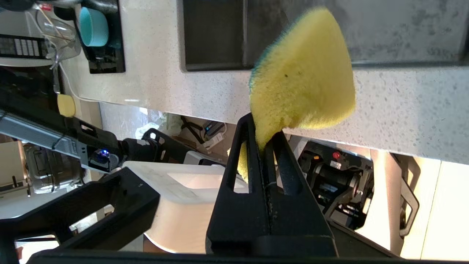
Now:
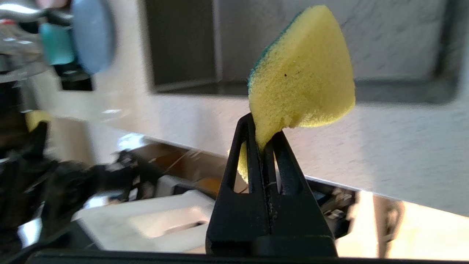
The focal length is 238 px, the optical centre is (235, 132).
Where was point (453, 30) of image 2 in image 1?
out of view
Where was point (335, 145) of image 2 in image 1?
[364, 109]
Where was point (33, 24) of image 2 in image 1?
[70, 10]
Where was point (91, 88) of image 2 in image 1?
[121, 70]
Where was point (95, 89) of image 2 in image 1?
[125, 70]
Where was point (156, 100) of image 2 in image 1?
[188, 77]
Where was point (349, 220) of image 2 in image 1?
[361, 214]
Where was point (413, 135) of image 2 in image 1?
[440, 95]
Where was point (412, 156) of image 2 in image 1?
[438, 115]
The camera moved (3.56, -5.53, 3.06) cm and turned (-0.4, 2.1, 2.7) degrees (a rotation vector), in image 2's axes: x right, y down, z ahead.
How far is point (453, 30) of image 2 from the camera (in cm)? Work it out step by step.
In image 1: out of view, so can't triangulate
Depth ≈ 34.6 cm
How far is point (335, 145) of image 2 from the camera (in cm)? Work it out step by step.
In image 1: (364, 109)
Lens distortion: small
Corrected for the turn = (364, 109) rotated by (0.4, -2.1, -2.7) degrees = (352, 102)
Disparity in y = 102 - 145 = -43 px
Pixels from centre = 102 - 132 = -30 px
Depth = (focal length * move down - pixels from centre * move ahead) / disparity = (238 * (-5.53) - (-30) * 3.06) / (-43) = (-1316.14 - (-91.8)) / (-43) = -1224.34 / (-43) = 28.5 cm
